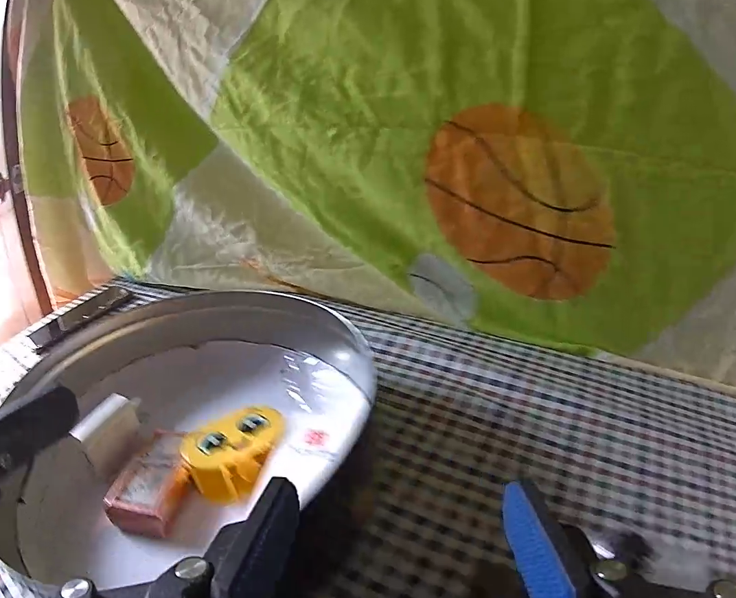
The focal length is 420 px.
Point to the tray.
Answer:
(353,342)

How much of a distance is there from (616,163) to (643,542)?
254mm

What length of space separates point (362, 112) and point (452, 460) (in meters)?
0.28

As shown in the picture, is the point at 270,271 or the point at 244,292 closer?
the point at 244,292

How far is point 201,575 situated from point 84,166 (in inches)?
23.58

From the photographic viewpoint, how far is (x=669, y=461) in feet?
0.74

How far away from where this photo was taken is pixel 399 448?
0.26m

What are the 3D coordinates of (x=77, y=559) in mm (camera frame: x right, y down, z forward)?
(-175, 138, 166)

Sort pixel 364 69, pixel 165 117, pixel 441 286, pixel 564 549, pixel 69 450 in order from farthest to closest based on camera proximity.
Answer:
pixel 165 117, pixel 441 286, pixel 364 69, pixel 69 450, pixel 564 549

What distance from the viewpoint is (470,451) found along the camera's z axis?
254 millimetres

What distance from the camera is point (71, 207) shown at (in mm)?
562

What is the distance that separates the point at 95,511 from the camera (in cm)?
19.9

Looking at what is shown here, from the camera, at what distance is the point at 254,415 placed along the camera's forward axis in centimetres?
23.8

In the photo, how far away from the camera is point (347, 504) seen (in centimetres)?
17.4

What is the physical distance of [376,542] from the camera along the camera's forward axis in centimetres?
19.4

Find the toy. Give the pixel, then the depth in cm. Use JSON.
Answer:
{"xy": [232, 445], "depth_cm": 21.5}

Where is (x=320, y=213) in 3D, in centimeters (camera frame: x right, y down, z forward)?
(-4.6, -8.4, 40.4)

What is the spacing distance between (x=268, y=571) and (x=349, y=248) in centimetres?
35.8

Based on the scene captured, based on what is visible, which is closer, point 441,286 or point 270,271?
point 441,286
